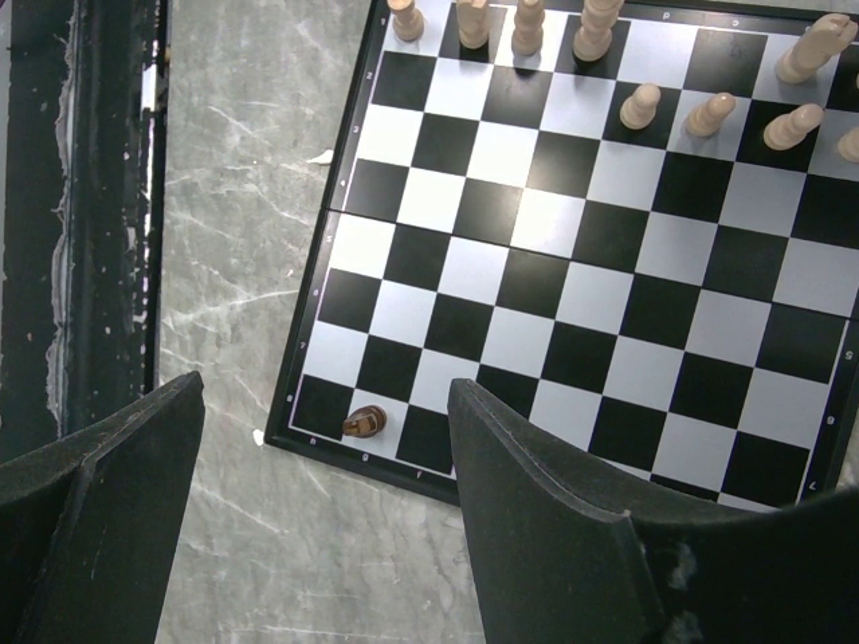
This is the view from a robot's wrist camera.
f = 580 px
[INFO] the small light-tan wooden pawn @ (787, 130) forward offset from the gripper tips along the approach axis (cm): 15.6
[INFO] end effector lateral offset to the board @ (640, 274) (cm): 15.5 to the right
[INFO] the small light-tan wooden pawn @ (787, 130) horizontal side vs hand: right
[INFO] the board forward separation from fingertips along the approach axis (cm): 12.5
